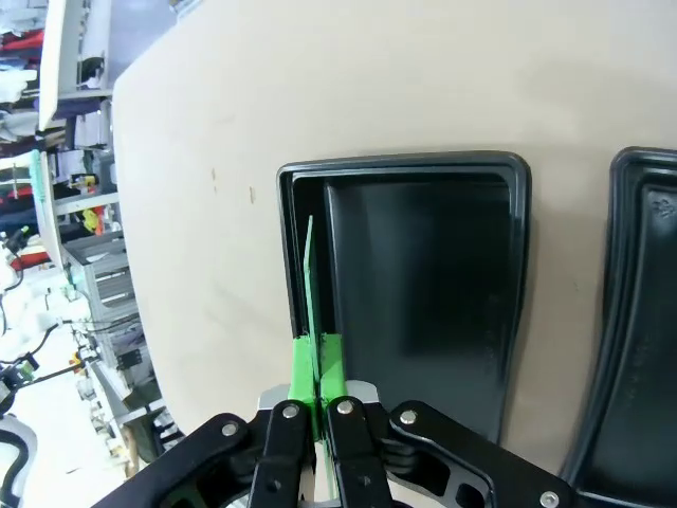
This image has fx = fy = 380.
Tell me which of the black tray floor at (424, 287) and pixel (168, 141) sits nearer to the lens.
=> the black tray floor at (424, 287)
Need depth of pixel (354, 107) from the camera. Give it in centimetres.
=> 20.5 centimetres
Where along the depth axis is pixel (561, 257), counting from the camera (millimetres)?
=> 151 millimetres
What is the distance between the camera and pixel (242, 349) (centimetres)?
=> 35.3 centimetres
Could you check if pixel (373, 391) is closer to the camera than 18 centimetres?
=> yes
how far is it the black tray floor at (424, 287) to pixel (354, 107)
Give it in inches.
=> 4.2 inches
